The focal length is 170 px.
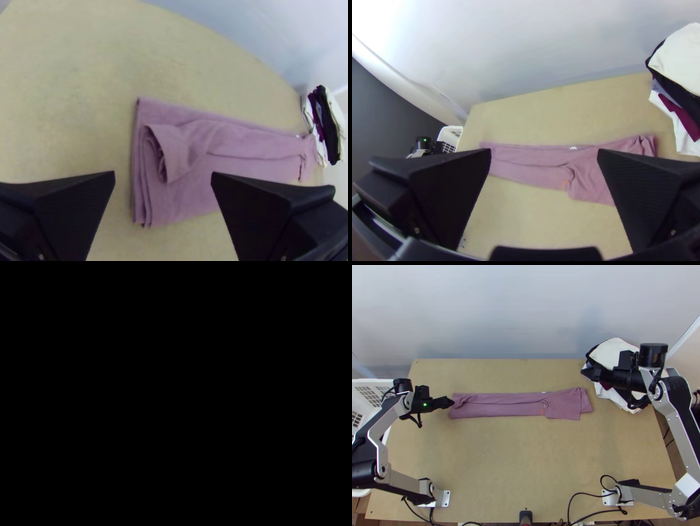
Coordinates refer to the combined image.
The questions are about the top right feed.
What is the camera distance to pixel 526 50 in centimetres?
54.2

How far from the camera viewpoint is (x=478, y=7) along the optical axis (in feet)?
1.288

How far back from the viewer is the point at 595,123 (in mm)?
415

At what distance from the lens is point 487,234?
1.626ft

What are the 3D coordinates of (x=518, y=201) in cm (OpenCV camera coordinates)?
(-2.6, 21.6, 47.4)

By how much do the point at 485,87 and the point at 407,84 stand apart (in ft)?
2.511

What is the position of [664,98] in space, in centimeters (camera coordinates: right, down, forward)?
(29.1, -5.9, 25.8)

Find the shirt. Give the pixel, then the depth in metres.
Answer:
(531, 175), 0.483 metres

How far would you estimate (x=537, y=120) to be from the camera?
560 millimetres

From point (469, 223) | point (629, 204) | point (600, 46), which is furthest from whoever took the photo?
point (469, 223)

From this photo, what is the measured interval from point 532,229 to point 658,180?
0.442 meters

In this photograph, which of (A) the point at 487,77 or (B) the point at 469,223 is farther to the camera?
(A) the point at 487,77

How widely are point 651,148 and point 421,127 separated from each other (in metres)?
1.899

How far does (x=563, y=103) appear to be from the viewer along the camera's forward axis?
1.692 ft

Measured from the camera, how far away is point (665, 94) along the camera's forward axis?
0.240 metres

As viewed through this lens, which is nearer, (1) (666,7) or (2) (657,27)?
(1) (666,7)

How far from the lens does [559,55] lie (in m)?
0.526

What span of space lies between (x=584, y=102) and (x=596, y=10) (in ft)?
0.892
